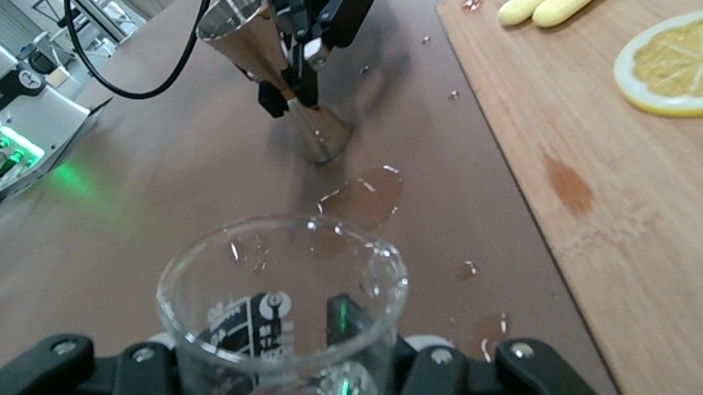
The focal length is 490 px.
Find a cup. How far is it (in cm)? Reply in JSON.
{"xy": [282, 306], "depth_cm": 14.5}
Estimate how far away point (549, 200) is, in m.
0.187
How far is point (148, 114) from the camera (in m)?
0.700
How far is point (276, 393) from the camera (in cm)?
10.3
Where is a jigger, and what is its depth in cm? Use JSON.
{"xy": [240, 26], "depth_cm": 27.1}
